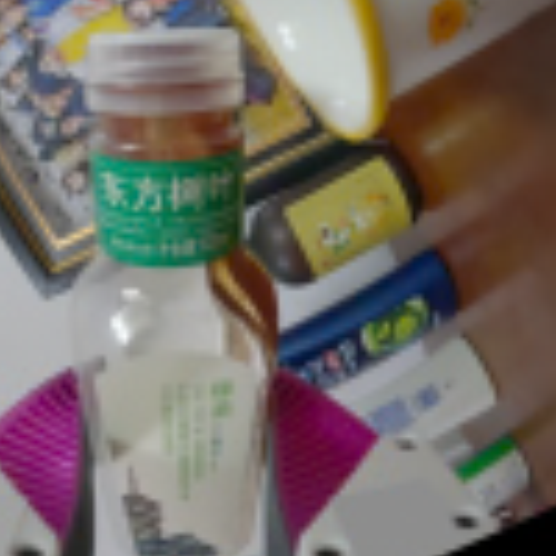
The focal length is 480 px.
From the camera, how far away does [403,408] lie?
1.336 ft

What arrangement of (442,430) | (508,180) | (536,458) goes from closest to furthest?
(508,180) < (536,458) < (442,430)

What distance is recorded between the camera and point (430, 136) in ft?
0.942

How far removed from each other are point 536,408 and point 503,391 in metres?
0.066

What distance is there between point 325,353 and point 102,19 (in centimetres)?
32.6

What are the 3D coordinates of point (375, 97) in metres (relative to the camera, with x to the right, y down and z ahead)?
(0.021, -0.035, 0.091)

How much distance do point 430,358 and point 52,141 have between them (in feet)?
1.309

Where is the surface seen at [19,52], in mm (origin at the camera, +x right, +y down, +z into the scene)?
(-222, -192, 345)

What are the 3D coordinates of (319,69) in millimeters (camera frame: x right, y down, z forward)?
(14, -61, 137)

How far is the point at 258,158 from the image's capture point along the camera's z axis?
0.403m

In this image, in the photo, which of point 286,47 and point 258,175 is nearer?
point 286,47

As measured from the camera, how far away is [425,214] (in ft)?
1.231

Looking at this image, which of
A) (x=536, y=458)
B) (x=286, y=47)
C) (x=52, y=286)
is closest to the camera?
(x=286, y=47)

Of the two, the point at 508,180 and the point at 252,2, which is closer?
the point at 252,2

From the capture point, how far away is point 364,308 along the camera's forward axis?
0.388 meters

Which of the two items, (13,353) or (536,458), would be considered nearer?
(536,458)

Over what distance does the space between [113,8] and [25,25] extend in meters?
0.085

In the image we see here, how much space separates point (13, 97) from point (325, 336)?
1.122 feet

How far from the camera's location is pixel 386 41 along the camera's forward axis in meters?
0.082

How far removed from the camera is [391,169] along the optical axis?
0.350 m

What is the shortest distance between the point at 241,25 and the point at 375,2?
0.320 m

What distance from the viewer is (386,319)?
384 millimetres

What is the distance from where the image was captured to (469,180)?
10.52 inches
